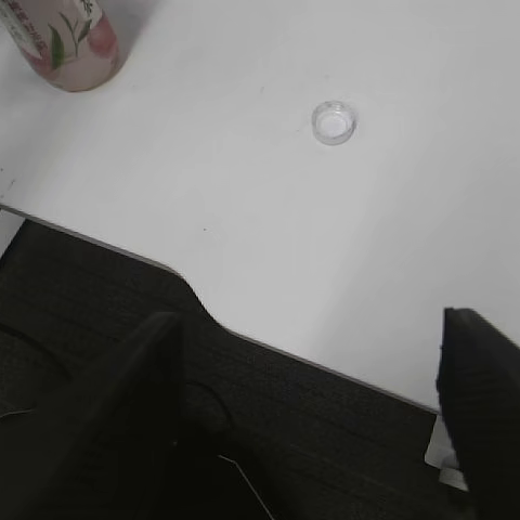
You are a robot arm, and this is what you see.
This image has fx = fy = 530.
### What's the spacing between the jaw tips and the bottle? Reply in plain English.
31.7 centimetres.

